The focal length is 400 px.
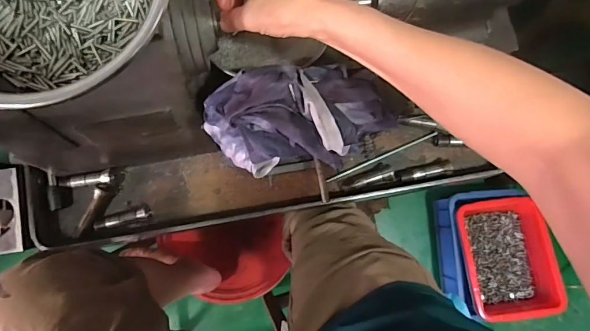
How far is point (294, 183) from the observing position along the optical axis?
0.59 metres

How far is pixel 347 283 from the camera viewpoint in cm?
48.5

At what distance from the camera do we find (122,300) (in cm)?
46.3

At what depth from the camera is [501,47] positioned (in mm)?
500

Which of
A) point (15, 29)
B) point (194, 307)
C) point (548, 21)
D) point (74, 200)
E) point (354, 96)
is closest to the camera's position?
point (15, 29)

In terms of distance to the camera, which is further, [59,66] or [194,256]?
[194,256]

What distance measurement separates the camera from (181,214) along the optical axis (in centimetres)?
58.3

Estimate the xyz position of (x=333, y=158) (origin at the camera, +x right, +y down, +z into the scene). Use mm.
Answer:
(37, -7, 386)

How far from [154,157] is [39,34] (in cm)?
30.7

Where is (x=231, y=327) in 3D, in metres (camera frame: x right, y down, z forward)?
(-0.193, 0.490, 1.212)

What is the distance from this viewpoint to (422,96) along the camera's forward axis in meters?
0.29

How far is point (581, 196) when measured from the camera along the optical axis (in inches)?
8.67

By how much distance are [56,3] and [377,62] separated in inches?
9.70

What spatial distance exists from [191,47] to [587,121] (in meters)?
0.29

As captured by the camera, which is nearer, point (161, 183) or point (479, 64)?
point (479, 64)

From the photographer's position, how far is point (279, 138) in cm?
36.5

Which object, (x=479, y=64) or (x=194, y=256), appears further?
(x=194, y=256)

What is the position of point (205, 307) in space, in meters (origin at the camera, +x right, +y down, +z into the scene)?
(-0.272, 0.432, 1.222)

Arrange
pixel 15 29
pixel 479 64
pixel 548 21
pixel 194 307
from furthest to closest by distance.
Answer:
1. pixel 194 307
2. pixel 548 21
3. pixel 15 29
4. pixel 479 64

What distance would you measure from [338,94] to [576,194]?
0.21 metres

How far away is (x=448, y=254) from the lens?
124.7 cm

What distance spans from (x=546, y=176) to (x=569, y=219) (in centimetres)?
3.1

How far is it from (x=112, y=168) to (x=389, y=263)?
16.05 inches
